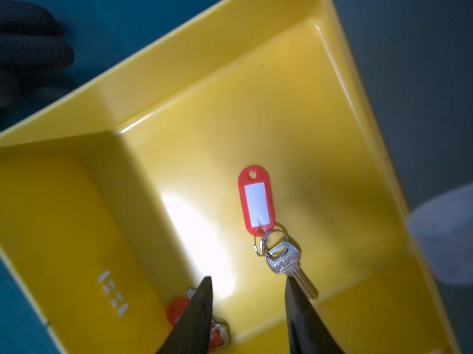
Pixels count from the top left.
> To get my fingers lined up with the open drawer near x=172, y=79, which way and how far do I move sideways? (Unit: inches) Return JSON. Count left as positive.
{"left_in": 1.7}
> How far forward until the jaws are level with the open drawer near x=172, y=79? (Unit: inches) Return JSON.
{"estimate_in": 2.9}
